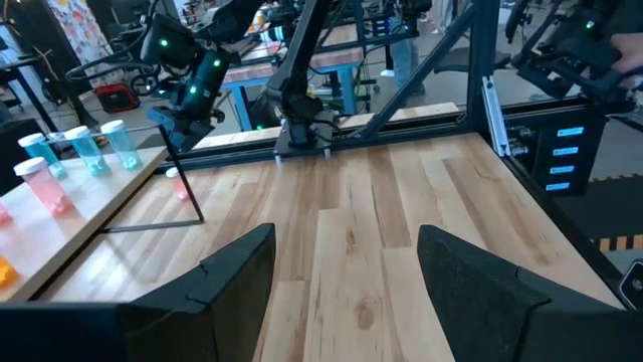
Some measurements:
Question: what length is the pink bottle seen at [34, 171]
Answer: My estimate is 66 millimeters.

